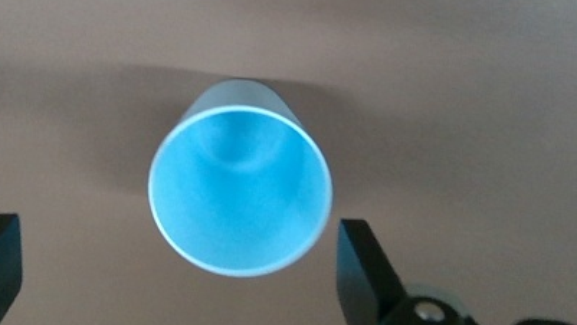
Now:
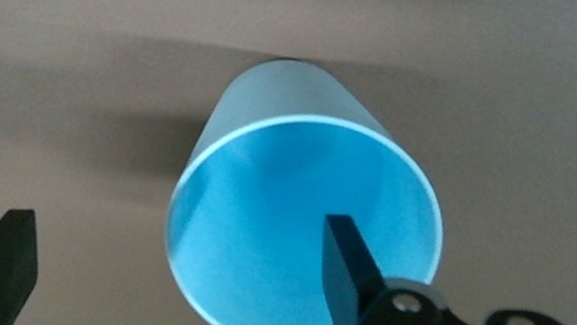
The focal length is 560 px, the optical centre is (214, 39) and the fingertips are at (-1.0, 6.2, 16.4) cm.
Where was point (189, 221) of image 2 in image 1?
[160, 185]
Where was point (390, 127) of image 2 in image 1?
[318, 129]
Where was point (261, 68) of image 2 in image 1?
[220, 86]
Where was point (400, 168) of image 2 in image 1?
[316, 166]
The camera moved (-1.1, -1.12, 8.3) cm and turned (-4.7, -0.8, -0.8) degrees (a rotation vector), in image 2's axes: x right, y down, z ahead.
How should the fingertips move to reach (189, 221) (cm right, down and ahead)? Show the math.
In image 1: (160, 185)
Lens distortion: small
With the camera's turn undone = (160, 185) rotated by (4.7, 0.8, 0.8) degrees = (167, 136)
Disparity in y = 136 - 221 = -85 px
Pixels from centre = 136 - 39 = 97 px
Depth = (focal length * move down - pixels from centre * move ahead) / disparity = (560 * (-1.12) - 97 * 8.3) / (-85) = (-627.2 - 805.1) / (-85) = -1432.3 / (-85) = 16.9 cm
Right of the camera = (x - centre x) * depth / focal length = (189 - 214) * 16.9 / 560 = -0.8 cm
Down from the camera = (y - centre y) * depth / focal length = (221 - 39) * 16.9 / 560 = 5.5 cm
Offset = (right, down, depth) - fingertips = (-0.8, 5.5, 16.9) - (-1.0, 6.2, 16.4) = (0.2, -0.7, 0.5) cm
Would closing now pinch that exact spot? yes
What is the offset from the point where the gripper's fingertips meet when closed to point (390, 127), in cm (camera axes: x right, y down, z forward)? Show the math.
In image 1: (318, 129)
Lens distortion: small
With the camera's turn undone = (318, 129) rotated by (4.7, 0.8, 0.8) degrees = (324, 84)
Disparity in x = 324 - 390 = -66 px
Pixels from centre = 324 - 214 = 110 px
Depth = (focal length * move right - pixels from centre * move ahead) / disparity = (560 * (-1.1) - 110 * 8.3) / (-66) = (-616 - 913) / (-66) = -1529 / (-66) = 23.2 cm
Right of the camera = (x - centre x) * depth / focal length = (390 - 214) * 23.2 / 560 = 7.3 cm
Down from the camera = (y - centre y) * depth / focal length = (127 - 39) * 23.2 / 560 = 3.6 cm
Offset = (right, down, depth) - fingertips = (7.3, 3.6, 23.2) - (-1.0, 6.2, 16.4) = (8.3, -2.6, 6.8) cm
Would closing now pinch that exact spot? no
